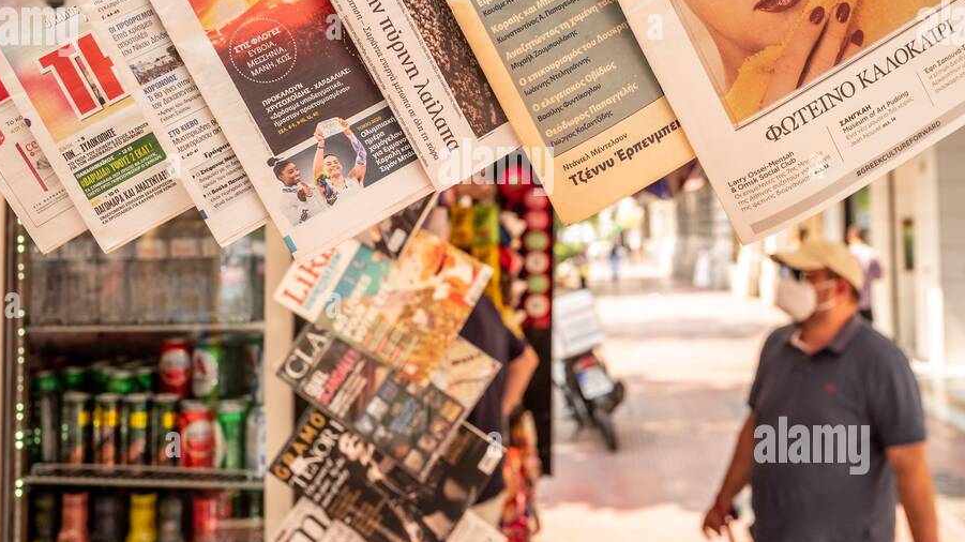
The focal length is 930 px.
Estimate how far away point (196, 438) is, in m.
2.936
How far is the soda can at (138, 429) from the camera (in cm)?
299.0
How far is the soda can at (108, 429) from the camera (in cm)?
296.5
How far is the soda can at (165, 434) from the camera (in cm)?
297.3
